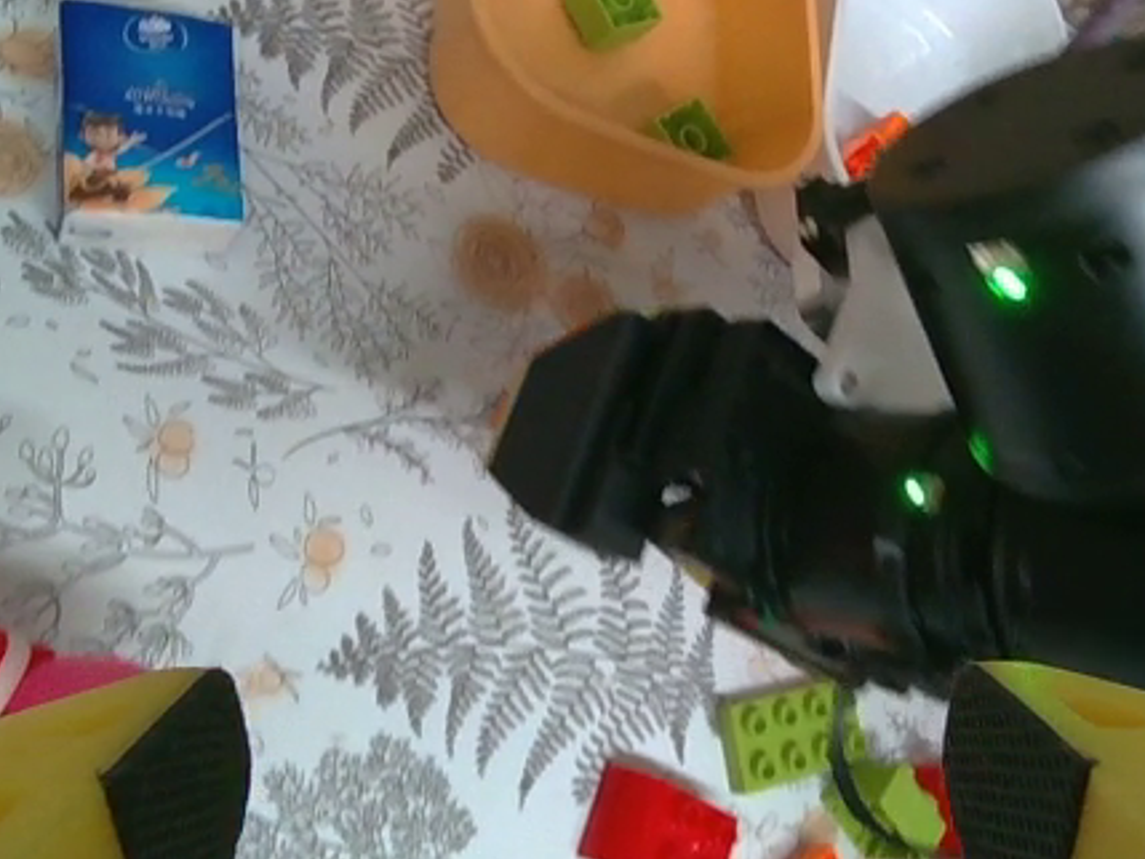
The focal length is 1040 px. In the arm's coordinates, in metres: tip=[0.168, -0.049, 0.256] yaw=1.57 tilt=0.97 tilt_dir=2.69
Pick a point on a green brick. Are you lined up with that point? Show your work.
Green brick: at (609, 4)
Where the gripper would land if it went straight down: (118, 743)
Gap right in the image ~ 0.149 m
Gap up in the image ~ 0.292 m
Image right, in the arm's axes = (cos(yaw), sin(yaw)) = (cos(1.57), sin(1.57)) = (0.001, 1.000)
Image up, in the arm's axes = (-sin(yaw), cos(yaw)) = (-1.000, 0.001)
Move = gap right * image right + gap up * image up = 0.149 * (0.001, 1.000) + 0.292 * (-1.000, 0.001) = (-0.292, 0.149) m
Target = tip + move = (0.168, -0.049) + (-0.292, 0.149) = (-0.124, 0.100) m
Distance to move = sqrt((-0.292)**2 + 0.149**2) = 0.328 m
Lined up (within 0.02 m)? 0.328 >= 0.02, so no
